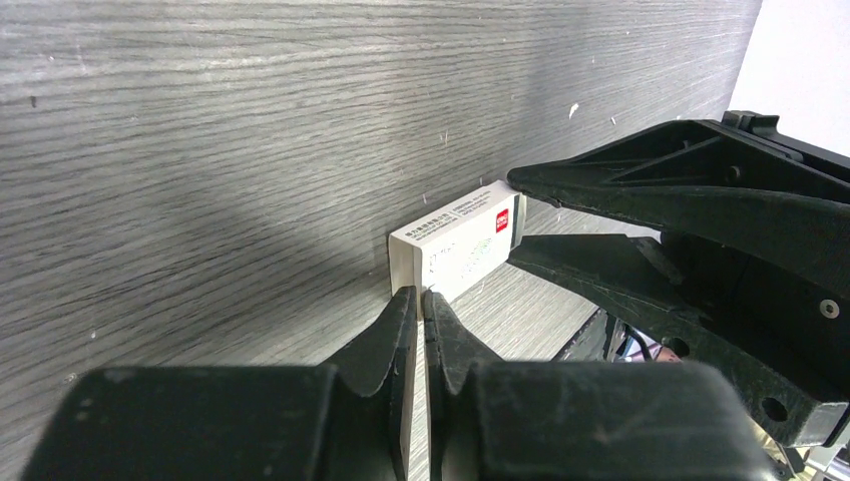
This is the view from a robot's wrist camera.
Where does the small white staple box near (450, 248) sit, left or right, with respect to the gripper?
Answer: right
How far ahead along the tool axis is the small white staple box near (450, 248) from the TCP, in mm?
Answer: 12
